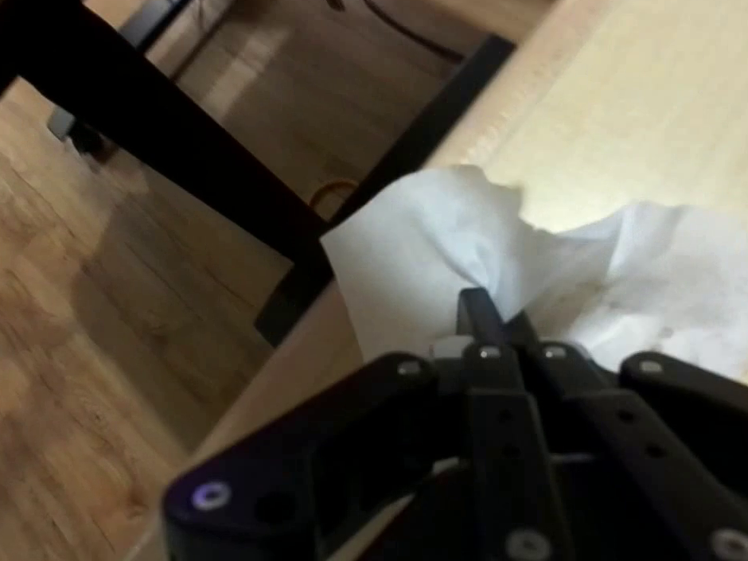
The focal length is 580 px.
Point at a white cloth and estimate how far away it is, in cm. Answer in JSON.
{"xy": [633, 283], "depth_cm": 16.2}
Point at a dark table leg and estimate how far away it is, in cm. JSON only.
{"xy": [120, 94], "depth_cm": 52.0}
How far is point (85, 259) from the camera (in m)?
1.290
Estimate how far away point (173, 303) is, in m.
1.178
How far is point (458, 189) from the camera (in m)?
0.170
